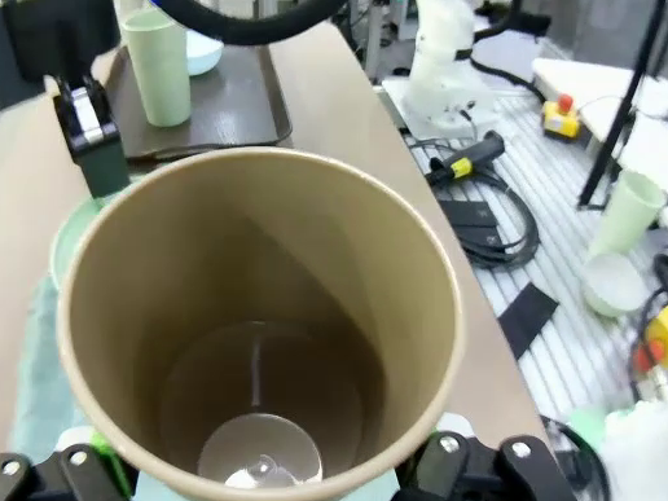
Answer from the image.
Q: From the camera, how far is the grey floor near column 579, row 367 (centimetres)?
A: Its depth is about 58.5 cm.
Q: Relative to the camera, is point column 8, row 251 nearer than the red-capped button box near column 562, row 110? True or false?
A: true
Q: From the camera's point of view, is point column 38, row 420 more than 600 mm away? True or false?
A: false
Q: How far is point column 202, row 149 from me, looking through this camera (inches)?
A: The depth is 23.7 in.
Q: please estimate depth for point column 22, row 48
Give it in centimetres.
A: 19.7 cm or so.
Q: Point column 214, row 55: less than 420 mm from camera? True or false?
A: false
